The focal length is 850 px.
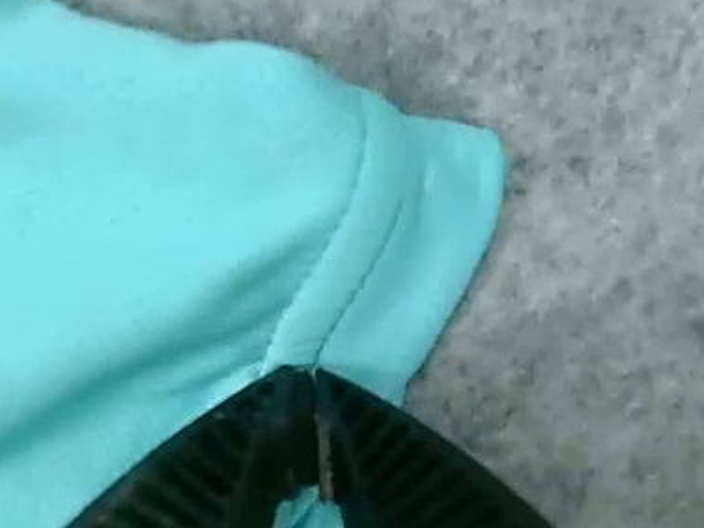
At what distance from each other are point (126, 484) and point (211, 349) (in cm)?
2.1

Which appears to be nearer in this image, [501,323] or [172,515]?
[172,515]

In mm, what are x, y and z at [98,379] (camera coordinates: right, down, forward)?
(-33, 15, 111)

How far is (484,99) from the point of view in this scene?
0.114m

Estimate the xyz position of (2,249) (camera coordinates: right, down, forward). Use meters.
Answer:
(-0.043, -0.002, 0.106)

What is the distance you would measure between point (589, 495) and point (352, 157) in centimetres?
6.9

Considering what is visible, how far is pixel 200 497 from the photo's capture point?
100 mm

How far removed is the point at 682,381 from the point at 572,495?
2.5 cm

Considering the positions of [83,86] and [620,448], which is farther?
[620,448]

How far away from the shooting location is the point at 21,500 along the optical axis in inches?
4.59

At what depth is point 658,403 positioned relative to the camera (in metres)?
0.129

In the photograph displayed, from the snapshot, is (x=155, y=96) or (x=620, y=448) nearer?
(x=155, y=96)

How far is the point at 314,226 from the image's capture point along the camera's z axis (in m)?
0.108

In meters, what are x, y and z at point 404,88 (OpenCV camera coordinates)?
(0.007, -0.023, 0.113)

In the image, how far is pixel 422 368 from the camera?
126mm

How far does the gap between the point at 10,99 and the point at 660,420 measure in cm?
10.2

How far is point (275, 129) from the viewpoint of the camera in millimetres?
105

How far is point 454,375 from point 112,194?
0.183 feet

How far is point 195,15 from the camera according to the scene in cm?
10.9

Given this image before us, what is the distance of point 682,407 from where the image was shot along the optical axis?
130 mm

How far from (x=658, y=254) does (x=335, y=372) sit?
0.163 feet
